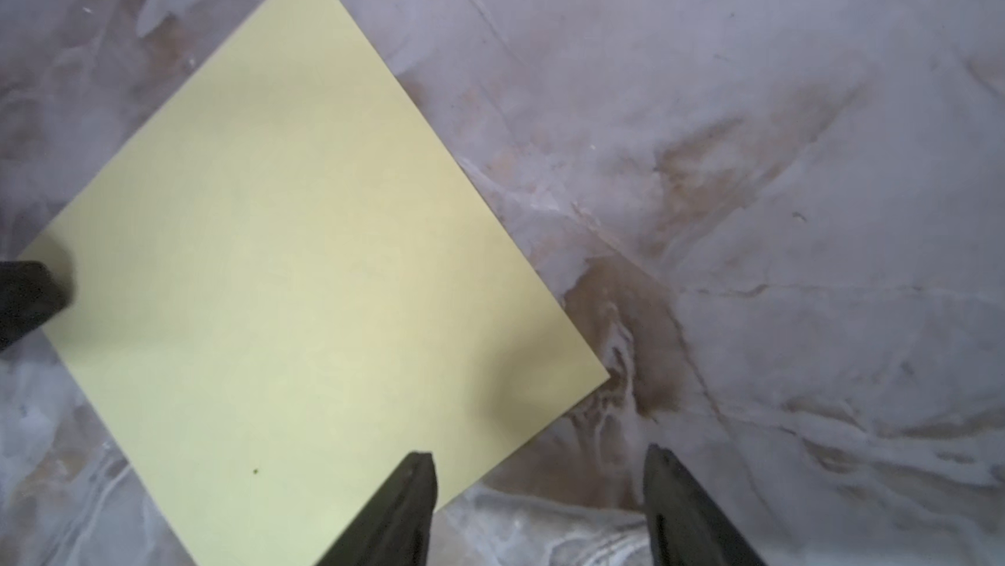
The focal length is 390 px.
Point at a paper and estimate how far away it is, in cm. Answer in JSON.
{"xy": [291, 262], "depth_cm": 12.1}
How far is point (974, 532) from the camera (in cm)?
10.2
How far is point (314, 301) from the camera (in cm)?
12.1
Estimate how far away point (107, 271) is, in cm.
12.8
